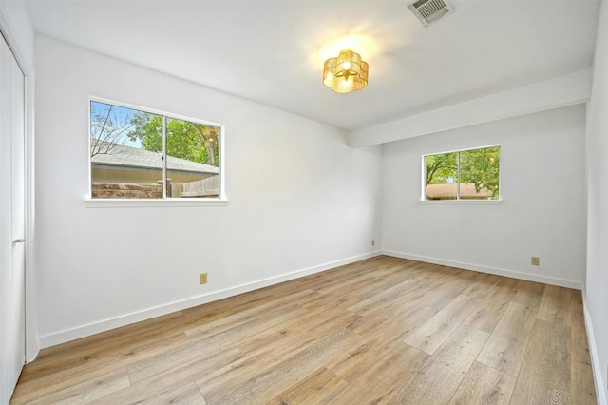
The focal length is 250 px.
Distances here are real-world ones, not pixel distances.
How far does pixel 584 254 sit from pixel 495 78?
2.56m

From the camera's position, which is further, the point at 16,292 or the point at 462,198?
the point at 462,198

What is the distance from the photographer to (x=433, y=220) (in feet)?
15.3

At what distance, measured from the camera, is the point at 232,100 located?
3105 millimetres

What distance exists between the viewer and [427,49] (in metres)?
2.19

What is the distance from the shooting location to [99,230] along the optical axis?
88.4 inches

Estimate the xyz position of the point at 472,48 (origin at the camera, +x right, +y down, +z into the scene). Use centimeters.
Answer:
(144, -132, 215)

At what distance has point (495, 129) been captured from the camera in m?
3.91

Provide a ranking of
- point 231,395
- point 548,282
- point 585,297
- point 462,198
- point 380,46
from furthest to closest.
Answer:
point 462,198 → point 548,282 → point 585,297 → point 380,46 → point 231,395

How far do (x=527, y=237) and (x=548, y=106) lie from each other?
1901mm

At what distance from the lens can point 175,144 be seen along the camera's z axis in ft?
8.92

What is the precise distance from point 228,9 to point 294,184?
2.36 metres

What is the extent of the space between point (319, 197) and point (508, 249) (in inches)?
117

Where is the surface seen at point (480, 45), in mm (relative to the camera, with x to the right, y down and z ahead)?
(1476, -1317, 2115)

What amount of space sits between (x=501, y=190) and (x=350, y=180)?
2348 mm

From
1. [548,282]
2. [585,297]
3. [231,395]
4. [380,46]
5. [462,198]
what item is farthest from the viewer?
[462,198]

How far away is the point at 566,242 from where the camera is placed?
335cm

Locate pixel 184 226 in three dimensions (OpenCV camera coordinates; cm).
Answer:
(-129, 26, 274)

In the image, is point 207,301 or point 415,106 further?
point 415,106

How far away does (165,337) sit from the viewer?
2.19m

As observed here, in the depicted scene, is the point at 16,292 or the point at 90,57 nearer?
the point at 16,292

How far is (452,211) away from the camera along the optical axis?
442cm

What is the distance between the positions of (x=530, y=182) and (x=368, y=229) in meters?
2.61
